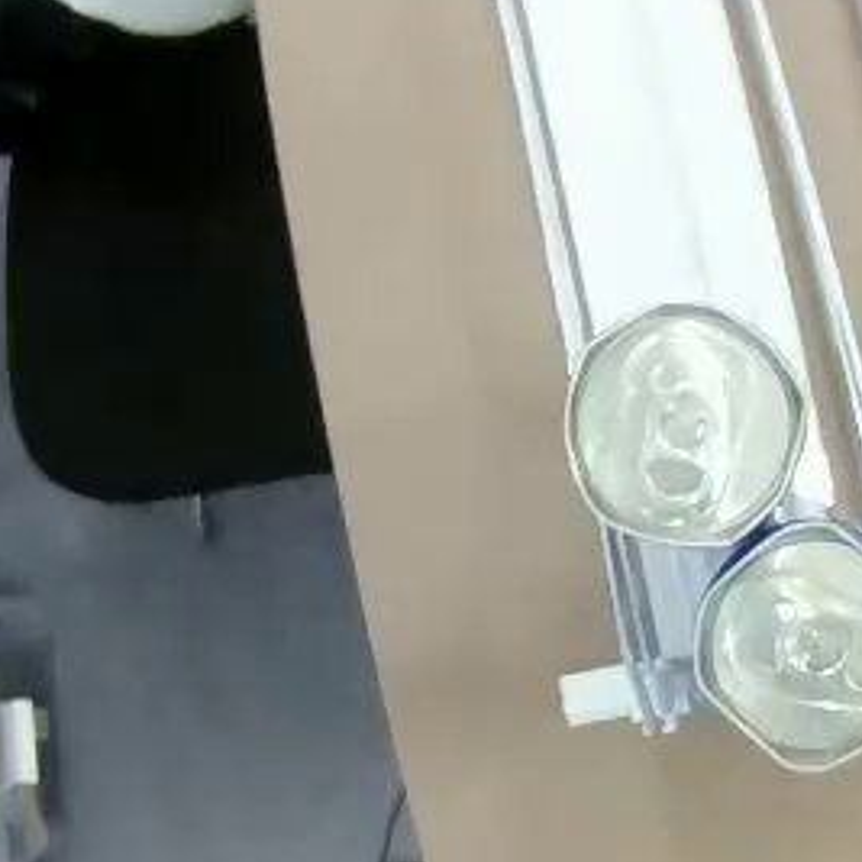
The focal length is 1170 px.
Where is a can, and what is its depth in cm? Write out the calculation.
Location: (682, 405)
Opposite edges: (566, 424), (805, 424)
Apparent span = 805 − 566 = 239 px
Actual span ≈ 5.0 cm
Distance = focal length × actual span / apparent span = 1170 × 5.0 / 239 = 24.5 cm
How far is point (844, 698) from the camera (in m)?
0.244
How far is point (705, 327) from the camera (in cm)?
24.3
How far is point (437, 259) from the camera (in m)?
0.393
